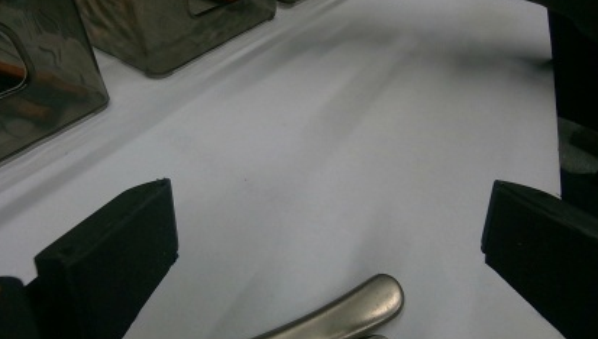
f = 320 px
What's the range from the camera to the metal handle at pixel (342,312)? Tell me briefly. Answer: Depth: 12.7 cm.
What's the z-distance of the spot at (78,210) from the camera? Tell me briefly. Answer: 14.4 cm or so.
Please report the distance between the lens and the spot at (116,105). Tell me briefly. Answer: Maybe 19.4 cm.
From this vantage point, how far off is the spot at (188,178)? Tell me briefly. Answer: Roughly 16.5 cm.
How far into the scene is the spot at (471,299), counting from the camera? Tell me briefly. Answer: Somewhere near 14.3 cm.
